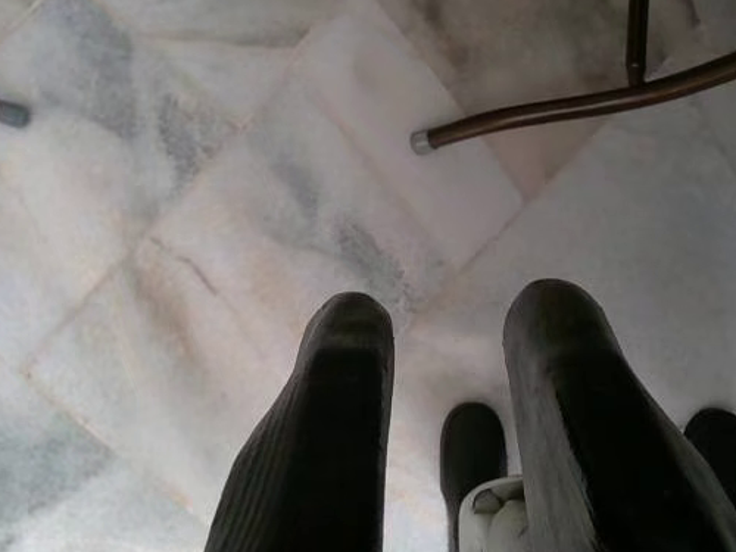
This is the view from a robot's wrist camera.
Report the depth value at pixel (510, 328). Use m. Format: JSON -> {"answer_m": 0.096}
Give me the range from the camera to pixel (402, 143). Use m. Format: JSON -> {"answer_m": 0.675}
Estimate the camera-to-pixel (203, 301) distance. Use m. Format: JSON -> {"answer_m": 0.671}
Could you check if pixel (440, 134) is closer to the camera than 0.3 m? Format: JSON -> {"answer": false}
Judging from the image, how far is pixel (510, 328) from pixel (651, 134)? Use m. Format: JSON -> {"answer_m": 0.657}
